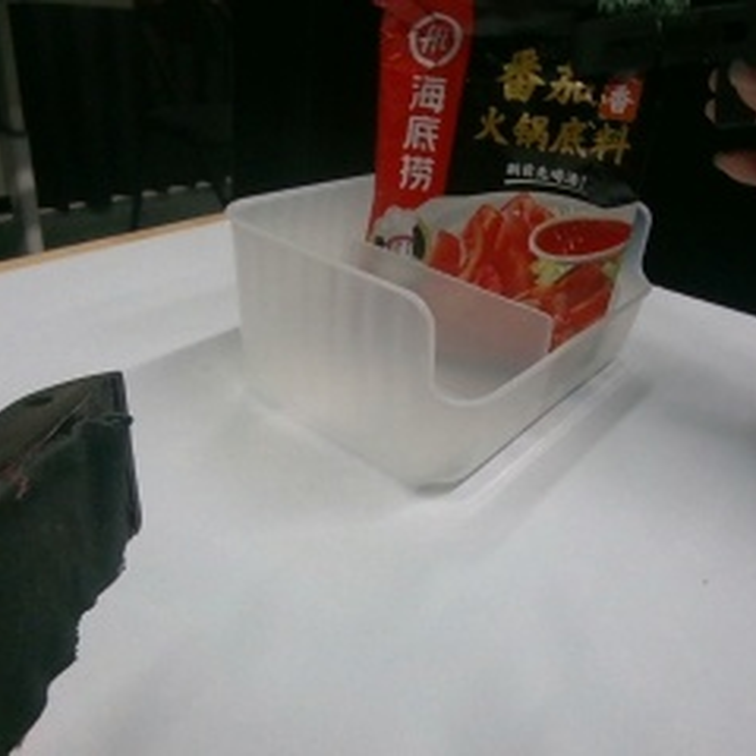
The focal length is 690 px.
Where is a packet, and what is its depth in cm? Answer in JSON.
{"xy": [505, 162], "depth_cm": 35.3}
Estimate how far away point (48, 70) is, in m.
2.129
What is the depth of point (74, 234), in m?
2.206
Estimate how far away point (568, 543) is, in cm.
28.4
